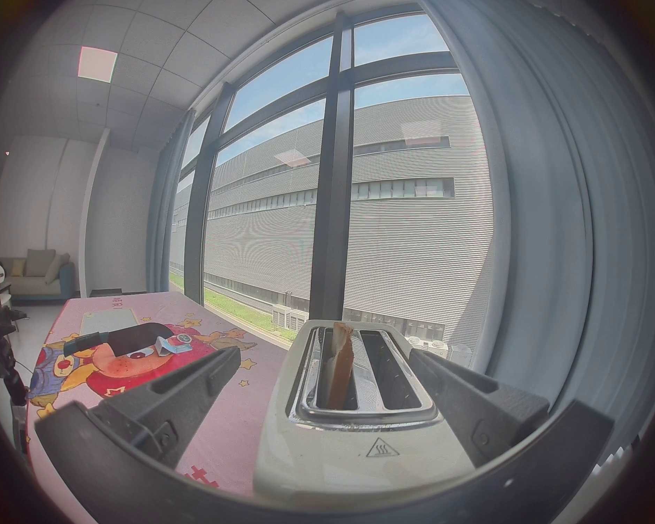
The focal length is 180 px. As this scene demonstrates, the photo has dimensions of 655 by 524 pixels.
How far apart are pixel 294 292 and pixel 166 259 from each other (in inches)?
73.39

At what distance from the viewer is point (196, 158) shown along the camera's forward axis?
1.610 meters

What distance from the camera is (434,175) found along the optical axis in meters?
0.583

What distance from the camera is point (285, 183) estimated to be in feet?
3.075

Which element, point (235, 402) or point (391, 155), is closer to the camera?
point (235, 402)

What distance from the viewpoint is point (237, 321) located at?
1.186 metres

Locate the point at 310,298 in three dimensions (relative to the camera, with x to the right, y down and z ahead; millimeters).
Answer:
(-67, 147, 729)

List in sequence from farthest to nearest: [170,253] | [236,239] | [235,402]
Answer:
[170,253] → [236,239] → [235,402]

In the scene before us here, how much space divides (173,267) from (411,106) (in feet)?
8.966

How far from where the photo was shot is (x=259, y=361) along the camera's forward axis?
0.367 metres

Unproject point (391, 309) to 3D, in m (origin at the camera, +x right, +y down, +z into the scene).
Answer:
(0.249, 0.187, 0.671)

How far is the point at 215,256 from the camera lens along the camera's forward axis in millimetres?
1357

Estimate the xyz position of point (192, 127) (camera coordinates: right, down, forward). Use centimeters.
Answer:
(-191.5, -192.7, 180.7)

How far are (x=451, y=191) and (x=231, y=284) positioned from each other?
55.03 inches

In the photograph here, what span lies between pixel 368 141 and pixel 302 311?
86.5 cm

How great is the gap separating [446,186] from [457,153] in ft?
0.486

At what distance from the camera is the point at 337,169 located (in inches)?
27.49

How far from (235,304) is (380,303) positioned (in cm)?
100.9

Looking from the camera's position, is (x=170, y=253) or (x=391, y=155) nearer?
(x=391, y=155)

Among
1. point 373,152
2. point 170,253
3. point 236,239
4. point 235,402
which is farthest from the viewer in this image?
point 170,253

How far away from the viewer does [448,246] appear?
0.569m

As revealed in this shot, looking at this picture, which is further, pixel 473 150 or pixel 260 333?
pixel 260 333

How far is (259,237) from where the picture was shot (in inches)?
40.93
